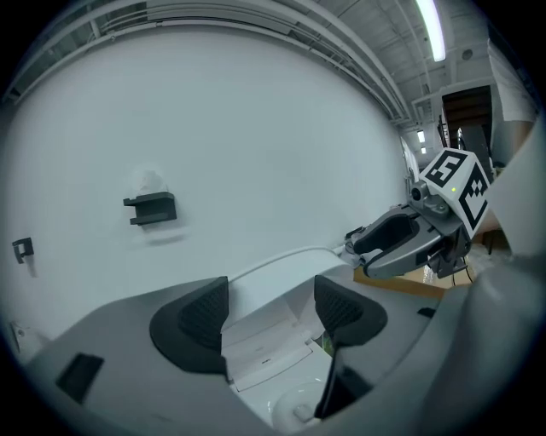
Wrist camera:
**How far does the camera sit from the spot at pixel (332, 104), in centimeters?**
Somewhere near 82.4 cm.

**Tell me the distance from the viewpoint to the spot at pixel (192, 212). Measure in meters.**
The camera is 0.464 m from the spot at pixel (192, 212).

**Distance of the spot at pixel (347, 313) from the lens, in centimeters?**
Depth: 5.0 cm.

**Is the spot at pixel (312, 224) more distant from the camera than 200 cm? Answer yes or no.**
No

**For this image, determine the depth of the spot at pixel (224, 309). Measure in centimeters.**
Somewhere near 7.6 cm.

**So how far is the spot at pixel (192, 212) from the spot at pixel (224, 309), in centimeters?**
The distance is about 48.8 cm.

